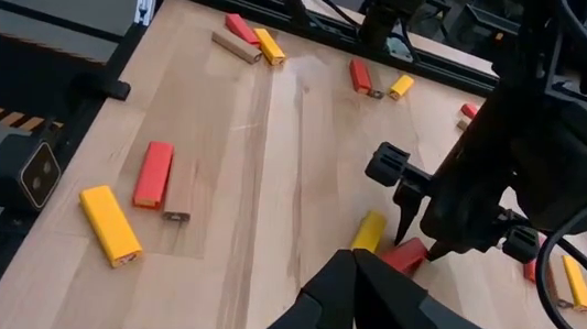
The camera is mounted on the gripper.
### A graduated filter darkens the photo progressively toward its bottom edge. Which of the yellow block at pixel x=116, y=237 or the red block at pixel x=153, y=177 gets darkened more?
the yellow block

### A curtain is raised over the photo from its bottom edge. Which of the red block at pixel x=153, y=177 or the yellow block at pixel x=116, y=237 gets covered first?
the yellow block

